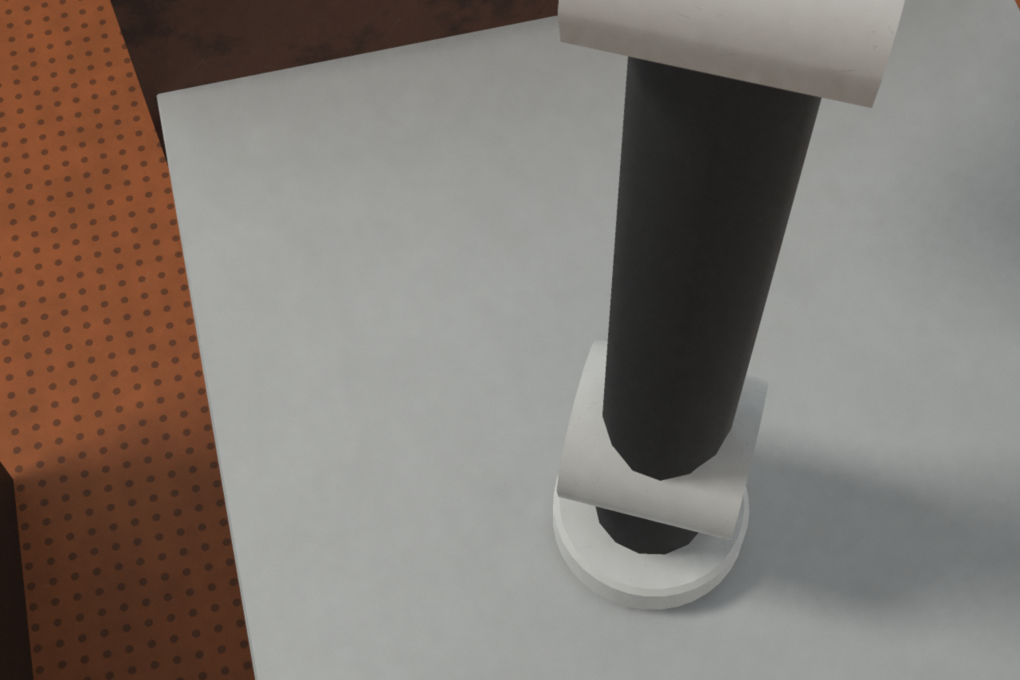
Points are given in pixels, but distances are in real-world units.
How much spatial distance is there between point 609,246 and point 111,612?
0.857 m

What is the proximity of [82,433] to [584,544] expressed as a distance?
0.993 metres

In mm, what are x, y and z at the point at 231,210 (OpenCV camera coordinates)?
(-218, -101, 1240)

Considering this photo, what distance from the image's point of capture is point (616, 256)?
758mm

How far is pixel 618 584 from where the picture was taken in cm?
105.7

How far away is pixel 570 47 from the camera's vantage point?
131.3 centimetres

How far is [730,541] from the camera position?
1.069 meters

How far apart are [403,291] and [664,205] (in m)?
0.562

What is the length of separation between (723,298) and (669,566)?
37.3 cm

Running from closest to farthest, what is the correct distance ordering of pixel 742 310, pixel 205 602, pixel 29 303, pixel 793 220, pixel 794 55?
pixel 794 55
pixel 742 310
pixel 793 220
pixel 205 602
pixel 29 303

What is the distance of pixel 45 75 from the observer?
7.030ft

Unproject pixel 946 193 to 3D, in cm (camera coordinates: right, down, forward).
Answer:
(34.1, -11.4, 124.1)

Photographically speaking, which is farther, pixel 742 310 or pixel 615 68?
pixel 615 68

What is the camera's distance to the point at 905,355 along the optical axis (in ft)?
3.852

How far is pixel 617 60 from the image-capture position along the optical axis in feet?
4.287

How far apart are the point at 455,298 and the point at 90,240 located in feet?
3.145

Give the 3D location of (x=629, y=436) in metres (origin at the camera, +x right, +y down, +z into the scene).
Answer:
(0.069, 0.056, 0.910)

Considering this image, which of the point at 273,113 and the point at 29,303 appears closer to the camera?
the point at 273,113

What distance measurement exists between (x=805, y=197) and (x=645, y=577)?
356 mm

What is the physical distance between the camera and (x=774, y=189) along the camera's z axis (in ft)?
2.140

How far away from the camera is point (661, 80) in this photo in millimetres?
590

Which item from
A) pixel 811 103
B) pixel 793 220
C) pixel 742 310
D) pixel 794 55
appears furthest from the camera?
pixel 793 220

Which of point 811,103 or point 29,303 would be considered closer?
point 811,103
